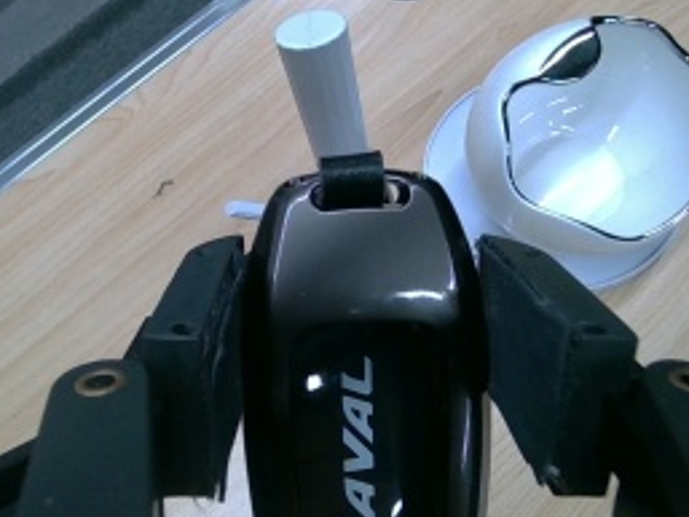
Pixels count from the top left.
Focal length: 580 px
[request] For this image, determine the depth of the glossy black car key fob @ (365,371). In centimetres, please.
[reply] roughly 9.2 cm
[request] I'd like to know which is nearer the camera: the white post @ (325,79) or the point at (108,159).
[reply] the white post @ (325,79)
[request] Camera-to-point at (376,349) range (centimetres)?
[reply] roughly 9.2 cm
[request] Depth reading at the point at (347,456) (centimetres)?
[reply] roughly 9.3 cm
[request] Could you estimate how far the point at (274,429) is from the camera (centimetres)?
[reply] roughly 9.3 cm
